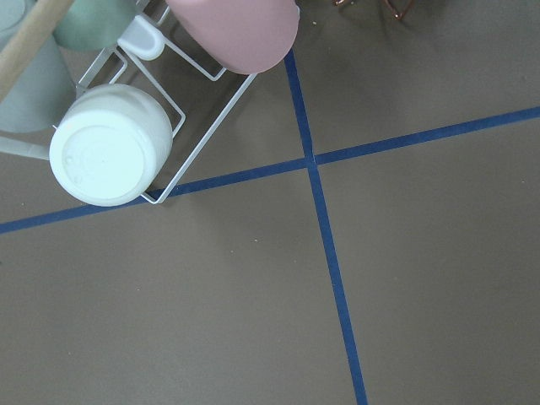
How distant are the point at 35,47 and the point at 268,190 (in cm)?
21.7

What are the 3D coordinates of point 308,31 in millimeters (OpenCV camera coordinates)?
(36, -162, 368)

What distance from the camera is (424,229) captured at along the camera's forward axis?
0.37 metres

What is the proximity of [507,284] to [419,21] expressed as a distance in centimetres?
25.6

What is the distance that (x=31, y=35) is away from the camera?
0.21 m

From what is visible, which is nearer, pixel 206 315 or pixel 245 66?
pixel 245 66

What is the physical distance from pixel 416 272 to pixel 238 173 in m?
0.19

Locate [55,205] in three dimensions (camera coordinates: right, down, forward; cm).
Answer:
(-21.4, 0.1, 39.0)

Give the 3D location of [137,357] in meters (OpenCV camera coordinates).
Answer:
(-0.132, 0.151, 0.388)

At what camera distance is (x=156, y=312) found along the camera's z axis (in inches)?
15.19

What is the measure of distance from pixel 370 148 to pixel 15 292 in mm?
379

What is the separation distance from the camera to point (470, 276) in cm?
36.4

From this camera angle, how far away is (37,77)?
0.869ft

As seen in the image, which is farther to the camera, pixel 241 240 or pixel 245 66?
pixel 241 240

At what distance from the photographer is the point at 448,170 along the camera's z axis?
0.36 metres

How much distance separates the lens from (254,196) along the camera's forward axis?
37.6cm

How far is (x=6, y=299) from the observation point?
0.40 m

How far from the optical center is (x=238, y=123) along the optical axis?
0.38m

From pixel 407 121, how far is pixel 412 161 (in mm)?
38

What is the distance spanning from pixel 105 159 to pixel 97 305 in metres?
0.22
